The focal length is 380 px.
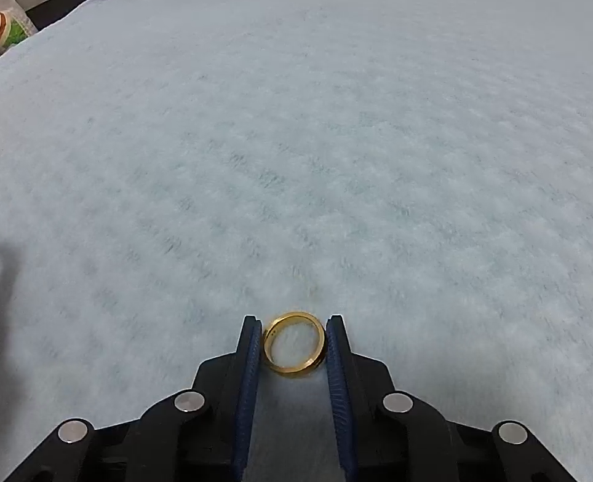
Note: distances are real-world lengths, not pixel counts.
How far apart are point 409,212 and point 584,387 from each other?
9.9 cm

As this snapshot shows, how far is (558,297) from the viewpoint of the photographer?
0.118m

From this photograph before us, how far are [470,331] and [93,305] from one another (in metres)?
0.145

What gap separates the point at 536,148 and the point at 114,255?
0.223 metres

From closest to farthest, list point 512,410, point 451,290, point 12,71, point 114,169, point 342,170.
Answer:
1. point 512,410
2. point 451,290
3. point 342,170
4. point 114,169
5. point 12,71

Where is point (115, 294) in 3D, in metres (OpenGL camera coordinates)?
(-0.074, -0.022, -0.141)

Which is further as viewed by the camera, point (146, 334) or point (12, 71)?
point (12, 71)

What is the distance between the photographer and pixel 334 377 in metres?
0.096

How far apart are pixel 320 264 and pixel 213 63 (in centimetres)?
22.0

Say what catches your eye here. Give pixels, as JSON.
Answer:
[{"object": "gold ring", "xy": [294, 343]}]

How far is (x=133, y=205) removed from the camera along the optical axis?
175 millimetres

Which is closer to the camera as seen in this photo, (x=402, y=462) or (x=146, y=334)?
(x=402, y=462)

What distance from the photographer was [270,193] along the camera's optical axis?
6.64 inches

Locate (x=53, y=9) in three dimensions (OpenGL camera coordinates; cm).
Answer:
(-69.3, 66.9, -76.7)

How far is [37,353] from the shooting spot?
12.5cm

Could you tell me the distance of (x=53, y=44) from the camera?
0.487 meters

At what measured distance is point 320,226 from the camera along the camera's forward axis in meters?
0.153

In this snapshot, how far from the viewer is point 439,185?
0.531 feet
